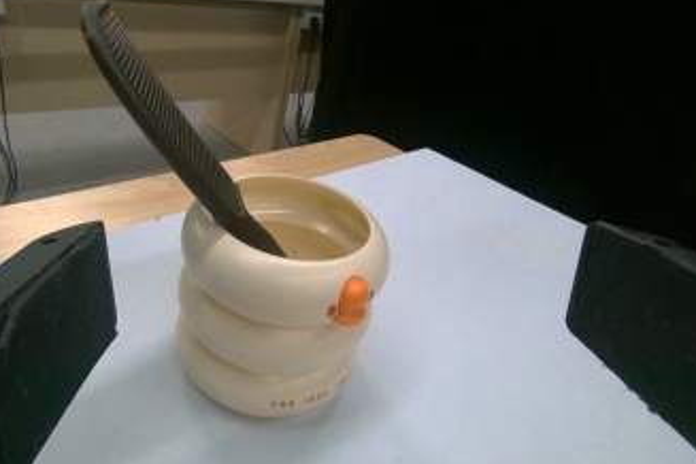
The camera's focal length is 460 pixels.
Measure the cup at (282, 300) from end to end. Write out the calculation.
Actual span ≈ 12.6 cm
Endpoints: (277, 417), (288, 176)
Apparent span = √((288 − 277)² + (417 − 176)²) = 241 px
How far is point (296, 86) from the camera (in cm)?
190.8
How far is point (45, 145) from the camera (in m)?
1.914
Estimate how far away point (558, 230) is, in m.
0.479
